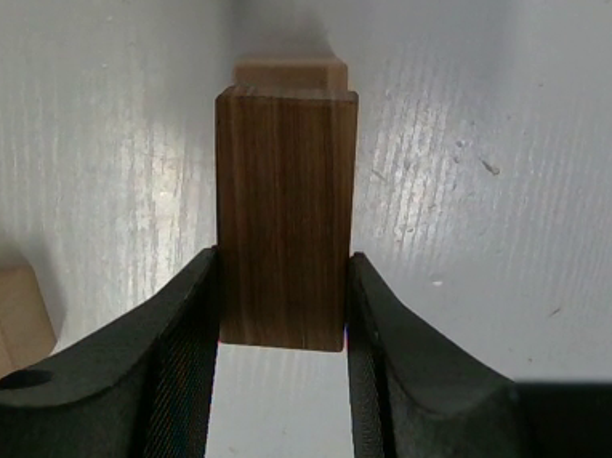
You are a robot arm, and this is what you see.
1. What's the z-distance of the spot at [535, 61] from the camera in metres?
Approximately 0.188 m.
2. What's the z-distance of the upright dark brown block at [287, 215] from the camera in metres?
Approximately 0.135 m.
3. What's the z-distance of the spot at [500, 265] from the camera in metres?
Approximately 0.211 m.
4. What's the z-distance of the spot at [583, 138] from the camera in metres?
Approximately 0.197 m.
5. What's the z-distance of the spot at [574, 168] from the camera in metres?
Approximately 0.200 m.
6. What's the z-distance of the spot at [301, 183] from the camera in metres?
Approximately 0.132 m.
